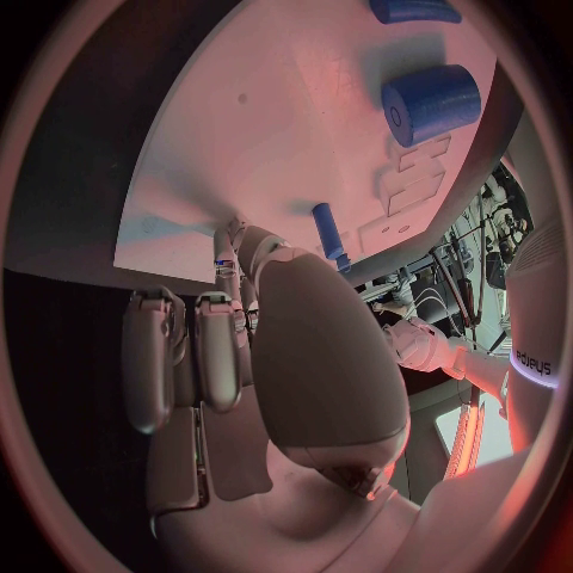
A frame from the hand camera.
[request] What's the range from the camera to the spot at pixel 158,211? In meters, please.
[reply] Maybe 0.102 meters.
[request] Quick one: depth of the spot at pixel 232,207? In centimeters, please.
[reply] 12.4 centimeters, roughly.
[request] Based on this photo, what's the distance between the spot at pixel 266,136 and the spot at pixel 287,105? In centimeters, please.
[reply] About 1.9 centimeters, straight-line.
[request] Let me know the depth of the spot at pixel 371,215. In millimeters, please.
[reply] I'd estimate 182 millimeters.
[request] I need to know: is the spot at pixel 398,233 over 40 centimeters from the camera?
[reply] no
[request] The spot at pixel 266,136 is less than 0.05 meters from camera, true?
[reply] no
